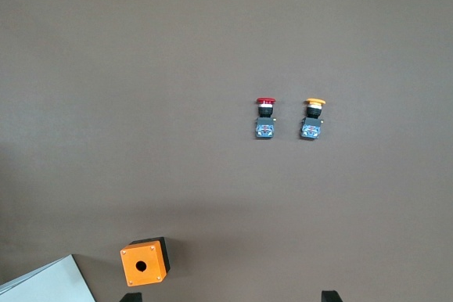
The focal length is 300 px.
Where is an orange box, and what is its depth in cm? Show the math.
Location: (145, 259)
Opposite edges: (141, 240), (149, 283)
Size in pixels = sqrt((149 - 141)^2 + (283 - 240)^2) = 44 px
Physical size ≈ 8.8 cm
Depth = focal length * physical size / size in pixels = 300 * 8.8 / 44 = 60.0 cm
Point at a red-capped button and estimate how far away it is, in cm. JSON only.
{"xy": [263, 101], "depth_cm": 60.0}
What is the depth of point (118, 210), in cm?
65.5
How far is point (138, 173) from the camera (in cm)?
64.5
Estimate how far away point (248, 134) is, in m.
0.63
